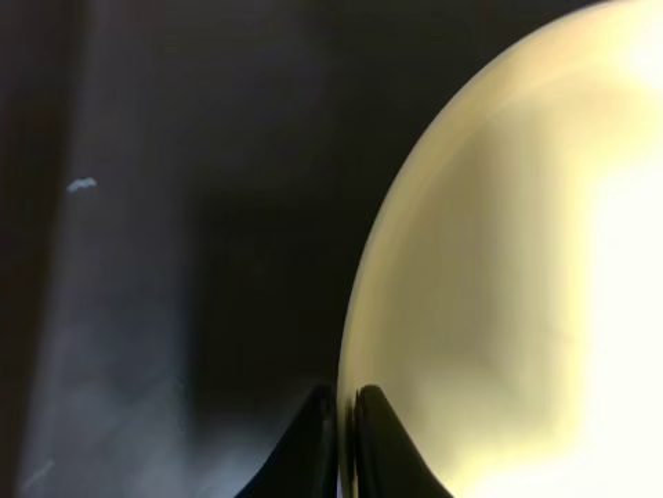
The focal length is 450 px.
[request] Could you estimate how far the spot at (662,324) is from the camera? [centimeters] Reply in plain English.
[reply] The camera is separated from the spot at (662,324) by 12.4 cm.
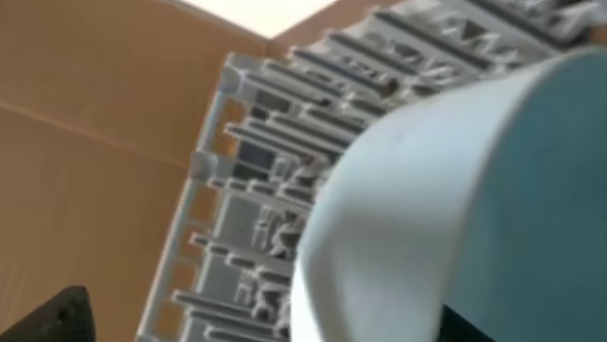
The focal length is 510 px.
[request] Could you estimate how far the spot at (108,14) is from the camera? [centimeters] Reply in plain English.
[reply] The camera is separated from the spot at (108,14) by 66.1 cm.
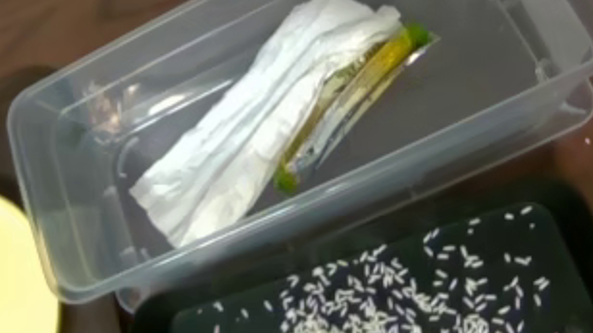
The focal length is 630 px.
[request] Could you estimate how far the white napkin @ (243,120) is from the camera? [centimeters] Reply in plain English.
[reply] The camera is separated from the white napkin @ (243,120) by 41.0 cm.
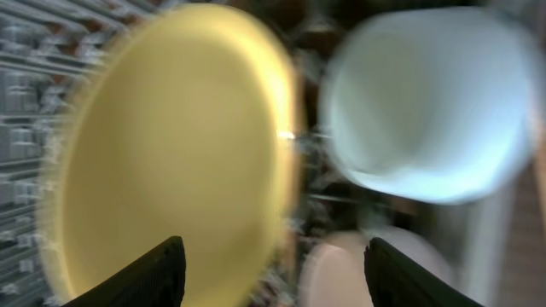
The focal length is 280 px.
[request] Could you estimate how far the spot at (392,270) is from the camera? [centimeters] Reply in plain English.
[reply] The camera is separated from the spot at (392,270) by 7.4 cm.
